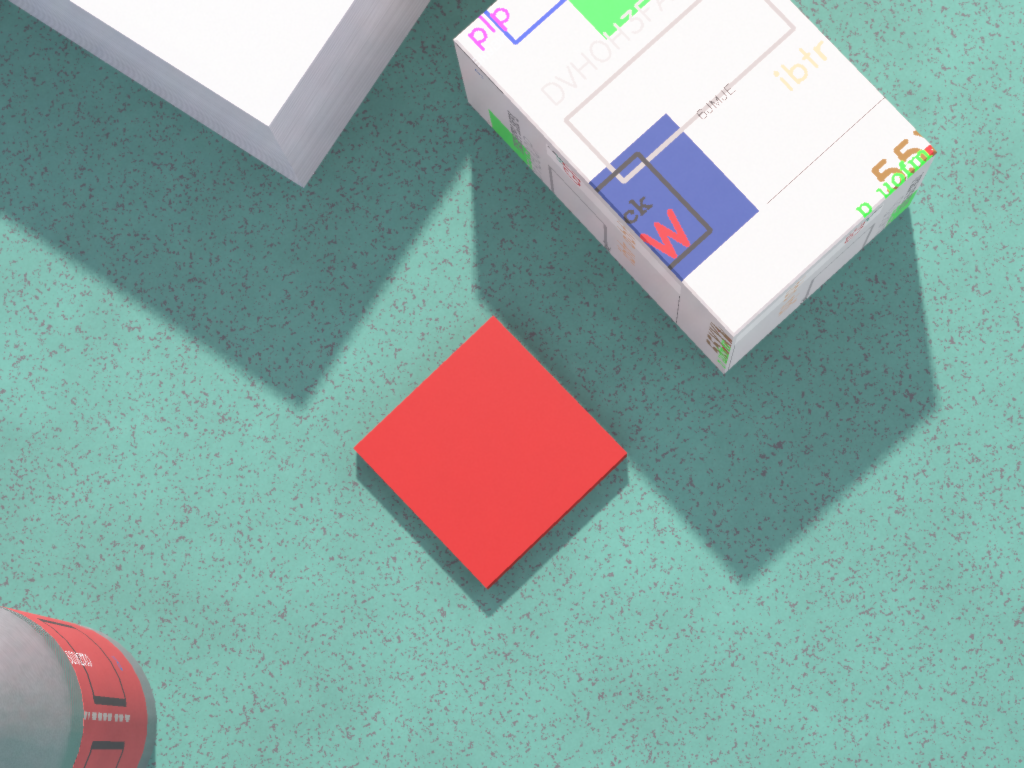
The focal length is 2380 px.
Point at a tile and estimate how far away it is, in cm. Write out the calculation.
Location: (490, 452)
Endpoints: (423, 381), (557, 522)
Size in the image = √((557 − 423)² + (522 − 381)²) = 195 px
Physical size ≈ 6.0 cm
Distance = focal length × physical size ÷ size in the image = 2380 × 6.0 ÷ 195 = 73.2 cm
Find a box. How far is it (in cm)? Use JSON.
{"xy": [699, 146], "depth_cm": 67.4}
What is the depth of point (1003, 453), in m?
0.724
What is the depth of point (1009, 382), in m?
0.727
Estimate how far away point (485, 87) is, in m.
0.699
